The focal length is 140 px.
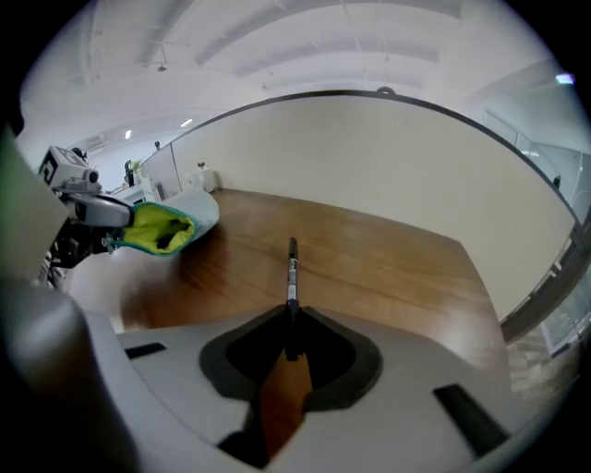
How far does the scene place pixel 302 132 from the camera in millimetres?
281

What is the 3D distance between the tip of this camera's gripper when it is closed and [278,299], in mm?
38

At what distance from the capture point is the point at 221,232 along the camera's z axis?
246mm

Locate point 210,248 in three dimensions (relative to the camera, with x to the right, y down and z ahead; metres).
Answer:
(-0.144, 0.019, 0.206)

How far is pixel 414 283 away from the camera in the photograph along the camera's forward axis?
0.485 feet

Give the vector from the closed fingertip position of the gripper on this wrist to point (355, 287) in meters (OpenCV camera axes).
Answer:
(0.074, 0.006, 0.044)

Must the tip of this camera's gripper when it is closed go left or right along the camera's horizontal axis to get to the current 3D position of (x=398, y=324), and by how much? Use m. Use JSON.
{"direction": "right", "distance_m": 0.109}

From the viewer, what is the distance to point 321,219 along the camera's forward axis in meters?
0.283

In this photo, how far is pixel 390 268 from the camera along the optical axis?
0.564ft

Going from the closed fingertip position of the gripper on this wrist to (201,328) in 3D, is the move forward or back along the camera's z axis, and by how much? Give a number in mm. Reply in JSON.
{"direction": "back", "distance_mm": 49}

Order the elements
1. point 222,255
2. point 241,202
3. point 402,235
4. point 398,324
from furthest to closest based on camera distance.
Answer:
point 241,202, point 402,235, point 222,255, point 398,324

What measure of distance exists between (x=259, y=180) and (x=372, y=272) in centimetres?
39.3

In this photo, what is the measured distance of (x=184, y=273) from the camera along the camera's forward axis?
161mm

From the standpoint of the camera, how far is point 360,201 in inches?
12.01

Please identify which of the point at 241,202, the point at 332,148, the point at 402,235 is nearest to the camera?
the point at 402,235

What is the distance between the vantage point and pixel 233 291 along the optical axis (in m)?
0.146

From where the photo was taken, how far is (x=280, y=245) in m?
0.215

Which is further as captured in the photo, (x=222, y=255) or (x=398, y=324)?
(x=222, y=255)

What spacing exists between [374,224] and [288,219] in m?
0.179

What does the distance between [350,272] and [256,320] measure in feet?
0.428

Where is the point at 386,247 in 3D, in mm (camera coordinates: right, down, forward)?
(148, 16, 210)

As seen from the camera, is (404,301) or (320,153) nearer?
(404,301)

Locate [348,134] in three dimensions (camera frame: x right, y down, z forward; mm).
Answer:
(107, -216, 243)

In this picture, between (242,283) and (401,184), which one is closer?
(242,283)

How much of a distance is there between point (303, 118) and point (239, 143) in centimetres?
22.1

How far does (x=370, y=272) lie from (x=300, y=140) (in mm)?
317

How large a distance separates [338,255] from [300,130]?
0.964 ft
